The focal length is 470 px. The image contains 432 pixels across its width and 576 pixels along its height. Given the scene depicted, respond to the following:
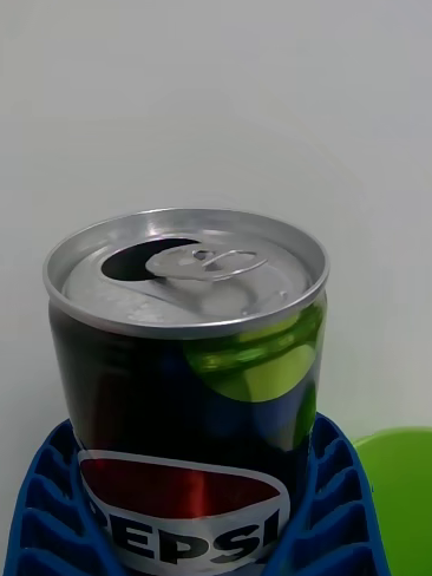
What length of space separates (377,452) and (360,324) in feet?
0.318

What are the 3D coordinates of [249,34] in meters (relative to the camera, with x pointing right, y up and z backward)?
(0.015, 0.113, -0.202)

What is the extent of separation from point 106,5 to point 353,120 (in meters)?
0.144

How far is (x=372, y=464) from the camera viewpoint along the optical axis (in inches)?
13.14

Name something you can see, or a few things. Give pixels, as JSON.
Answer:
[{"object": "can", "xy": [188, 407]}]

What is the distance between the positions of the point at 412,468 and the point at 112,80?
0.325m

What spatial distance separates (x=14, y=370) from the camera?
0.186m

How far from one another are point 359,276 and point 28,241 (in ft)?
0.662

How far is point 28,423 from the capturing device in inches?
7.73

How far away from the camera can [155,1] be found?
0.177m

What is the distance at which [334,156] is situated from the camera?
9.91 inches

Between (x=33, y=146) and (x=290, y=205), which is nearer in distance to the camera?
(x=33, y=146)

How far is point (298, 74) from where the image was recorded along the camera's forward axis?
22.3 cm

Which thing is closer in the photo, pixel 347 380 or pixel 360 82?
pixel 360 82

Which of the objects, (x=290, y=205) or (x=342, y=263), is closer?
(x=290, y=205)

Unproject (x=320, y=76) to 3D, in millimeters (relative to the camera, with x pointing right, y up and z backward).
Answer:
(53, 107, -231)

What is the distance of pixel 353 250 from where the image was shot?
0.283m

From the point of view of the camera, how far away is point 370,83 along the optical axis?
0.823ft
